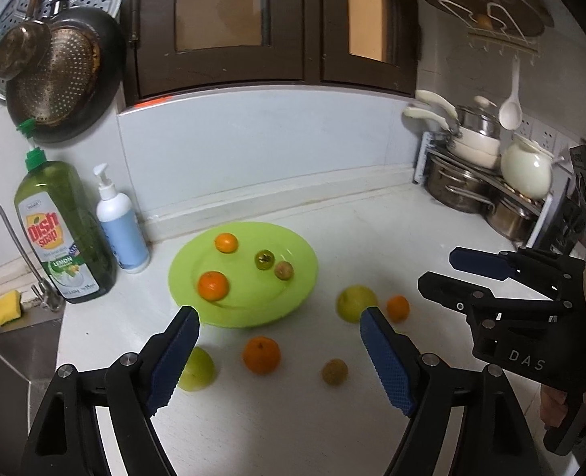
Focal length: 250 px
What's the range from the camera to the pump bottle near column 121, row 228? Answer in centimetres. 29.9 centimetres
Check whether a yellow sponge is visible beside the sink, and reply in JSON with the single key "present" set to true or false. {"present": true}
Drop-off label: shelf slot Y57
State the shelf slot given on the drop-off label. The drop-off label gives shelf slot Y57.
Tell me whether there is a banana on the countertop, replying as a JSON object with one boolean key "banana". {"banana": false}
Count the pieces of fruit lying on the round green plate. Four pieces
